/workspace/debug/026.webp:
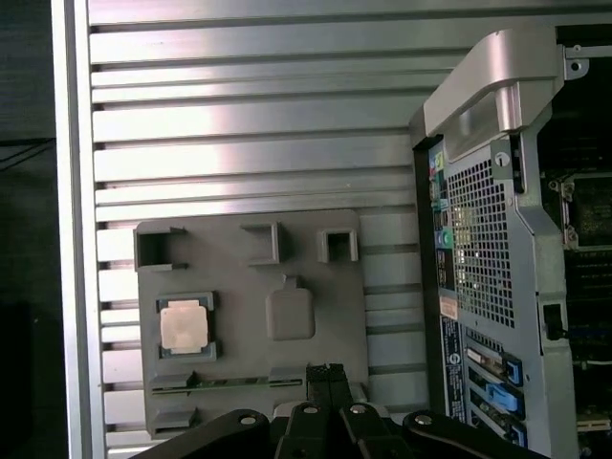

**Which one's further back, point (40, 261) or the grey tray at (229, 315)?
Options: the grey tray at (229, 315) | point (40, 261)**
point (40, 261)

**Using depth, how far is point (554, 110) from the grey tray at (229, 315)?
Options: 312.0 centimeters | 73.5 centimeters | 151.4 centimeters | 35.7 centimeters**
35.7 centimeters

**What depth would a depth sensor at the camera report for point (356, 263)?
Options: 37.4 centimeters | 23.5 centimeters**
37.4 centimeters

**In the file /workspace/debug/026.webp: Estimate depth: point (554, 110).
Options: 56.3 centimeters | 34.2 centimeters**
34.2 centimeters

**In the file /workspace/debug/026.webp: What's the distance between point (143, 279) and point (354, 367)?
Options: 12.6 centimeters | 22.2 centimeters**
22.2 centimeters

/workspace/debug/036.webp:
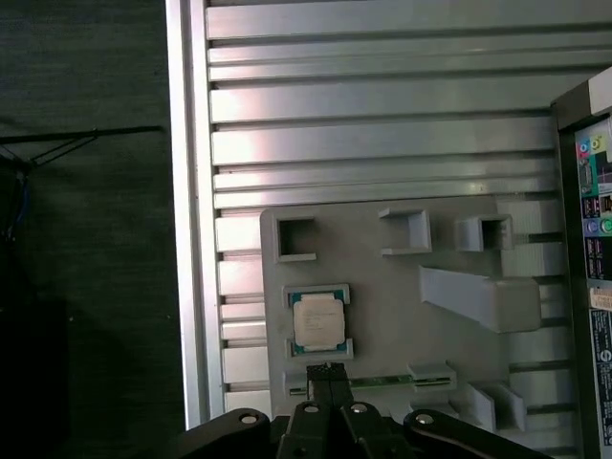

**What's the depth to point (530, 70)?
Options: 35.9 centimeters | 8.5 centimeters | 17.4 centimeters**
35.9 centimeters

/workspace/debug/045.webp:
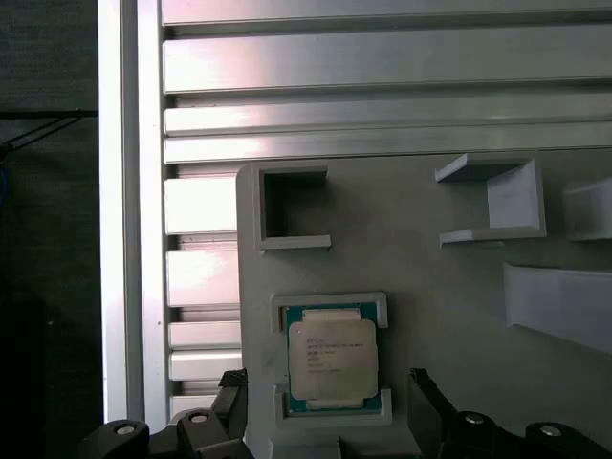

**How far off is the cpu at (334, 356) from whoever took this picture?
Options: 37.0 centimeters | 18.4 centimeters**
18.4 centimeters

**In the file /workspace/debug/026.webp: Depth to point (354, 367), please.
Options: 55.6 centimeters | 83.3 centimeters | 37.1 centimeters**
37.1 centimeters

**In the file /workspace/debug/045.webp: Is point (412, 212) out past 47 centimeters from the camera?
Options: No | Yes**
No

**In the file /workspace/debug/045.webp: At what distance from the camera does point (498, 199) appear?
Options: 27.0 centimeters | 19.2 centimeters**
19.2 centimeters

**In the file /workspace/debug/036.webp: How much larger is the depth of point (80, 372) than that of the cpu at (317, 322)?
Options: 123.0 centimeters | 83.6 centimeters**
83.6 centimeters

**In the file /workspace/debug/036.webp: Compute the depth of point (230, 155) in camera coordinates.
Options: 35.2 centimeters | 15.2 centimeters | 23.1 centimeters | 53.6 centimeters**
35.2 centimeters

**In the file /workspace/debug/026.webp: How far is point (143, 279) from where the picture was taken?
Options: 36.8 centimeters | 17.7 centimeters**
36.8 centimeters

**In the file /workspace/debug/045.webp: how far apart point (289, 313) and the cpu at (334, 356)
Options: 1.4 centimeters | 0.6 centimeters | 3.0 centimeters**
3.0 centimeters

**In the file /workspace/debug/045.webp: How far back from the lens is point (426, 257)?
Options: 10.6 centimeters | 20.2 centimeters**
20.2 centimeters

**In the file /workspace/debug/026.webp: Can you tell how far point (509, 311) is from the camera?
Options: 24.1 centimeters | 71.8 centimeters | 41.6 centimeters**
24.1 centimeters

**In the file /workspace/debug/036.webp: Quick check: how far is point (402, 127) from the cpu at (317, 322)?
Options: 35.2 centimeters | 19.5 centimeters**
19.5 centimeters

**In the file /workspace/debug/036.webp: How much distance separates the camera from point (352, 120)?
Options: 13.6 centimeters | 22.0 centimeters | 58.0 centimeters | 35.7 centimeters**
35.7 centimeters

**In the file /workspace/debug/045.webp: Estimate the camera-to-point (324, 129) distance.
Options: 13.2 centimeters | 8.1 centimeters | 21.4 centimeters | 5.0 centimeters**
21.4 centimeters

